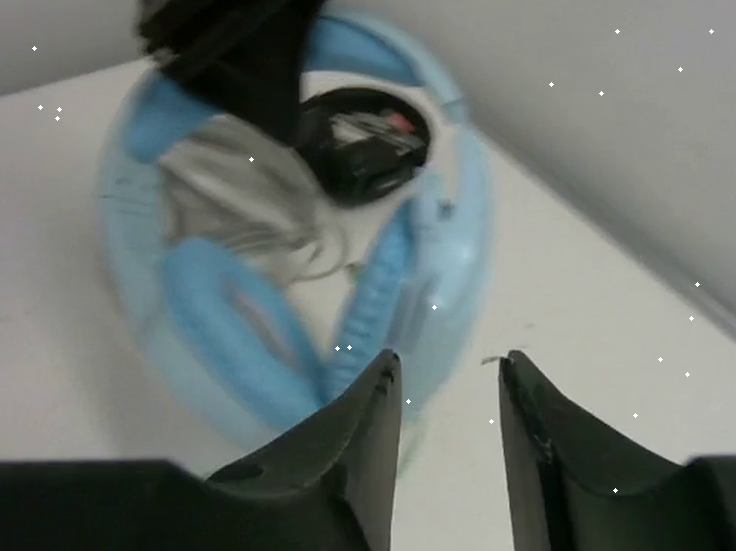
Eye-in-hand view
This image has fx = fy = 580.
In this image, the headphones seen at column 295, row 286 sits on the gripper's left.
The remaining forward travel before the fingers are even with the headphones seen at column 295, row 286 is 28 centimetres.
